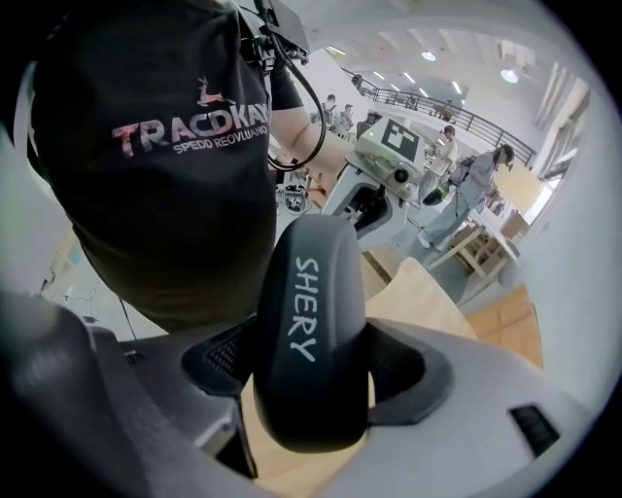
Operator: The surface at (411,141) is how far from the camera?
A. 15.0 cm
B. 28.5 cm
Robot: A. 15.0 cm
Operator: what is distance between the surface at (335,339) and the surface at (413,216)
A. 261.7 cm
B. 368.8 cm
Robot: A. 261.7 cm
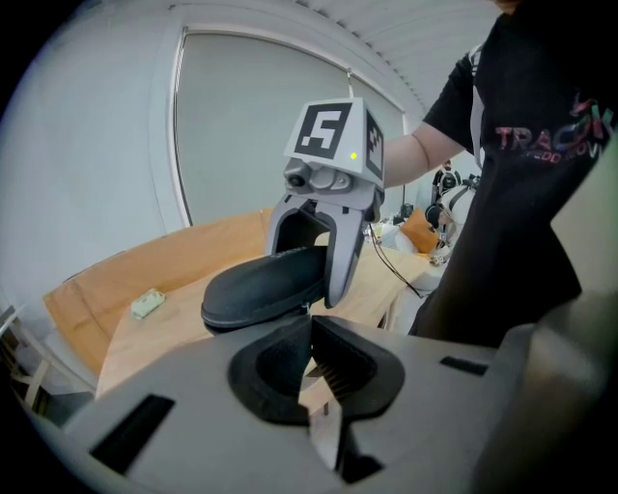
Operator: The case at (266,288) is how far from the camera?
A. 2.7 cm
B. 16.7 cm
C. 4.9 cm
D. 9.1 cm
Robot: D. 9.1 cm
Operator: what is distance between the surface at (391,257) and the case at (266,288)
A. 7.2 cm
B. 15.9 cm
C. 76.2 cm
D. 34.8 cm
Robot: C. 76.2 cm
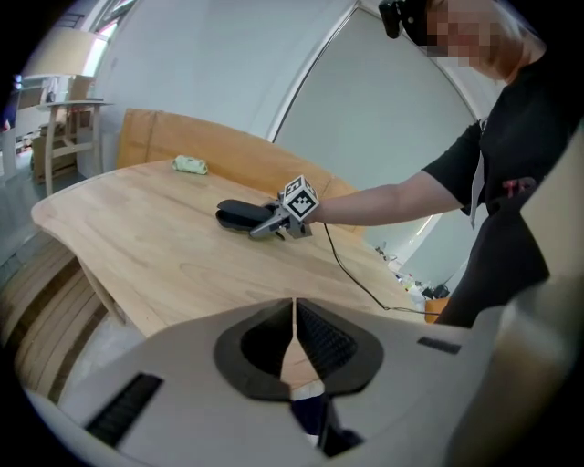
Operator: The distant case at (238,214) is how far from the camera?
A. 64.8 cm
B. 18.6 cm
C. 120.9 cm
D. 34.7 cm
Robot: D. 34.7 cm
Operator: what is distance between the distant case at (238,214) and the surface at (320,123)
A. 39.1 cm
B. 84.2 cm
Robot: B. 84.2 cm
